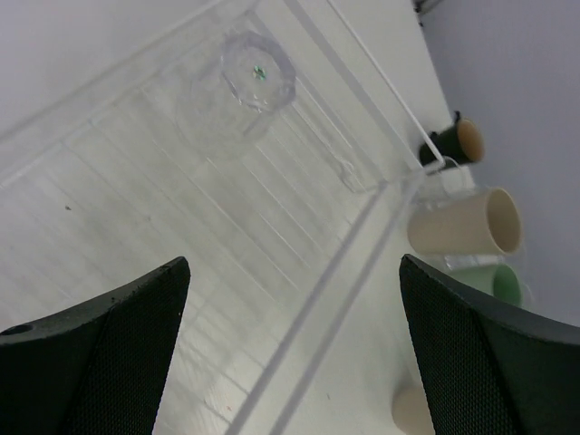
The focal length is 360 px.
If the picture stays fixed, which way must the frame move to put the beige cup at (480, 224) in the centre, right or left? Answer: right
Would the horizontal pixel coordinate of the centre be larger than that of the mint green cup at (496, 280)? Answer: no
